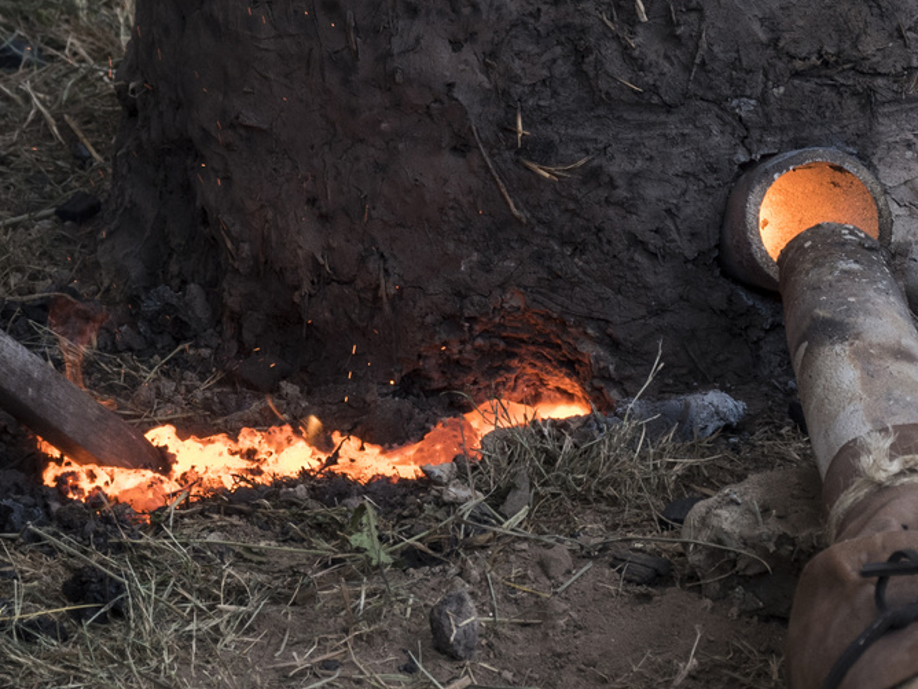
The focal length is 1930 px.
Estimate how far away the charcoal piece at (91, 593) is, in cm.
244.9
